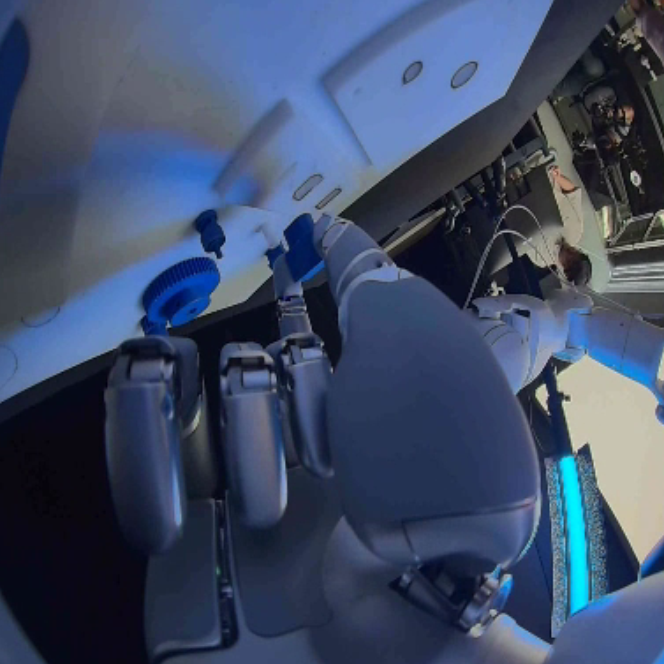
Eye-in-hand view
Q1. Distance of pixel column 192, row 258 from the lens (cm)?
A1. 14.4cm

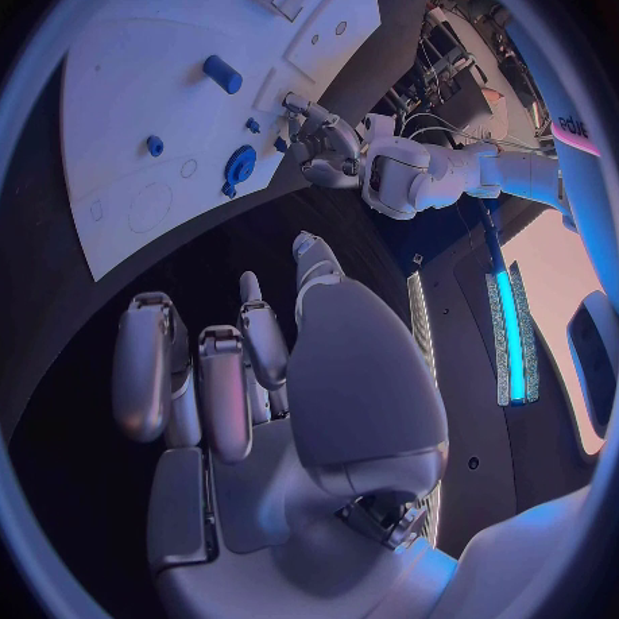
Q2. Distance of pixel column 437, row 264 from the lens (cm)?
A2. 223.8cm

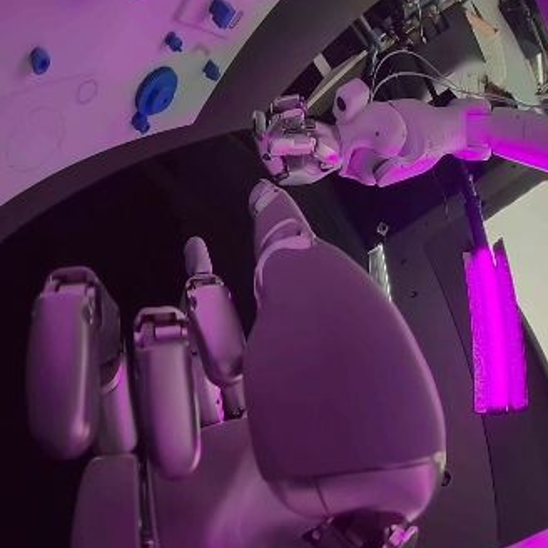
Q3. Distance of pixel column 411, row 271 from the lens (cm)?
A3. 202.7cm

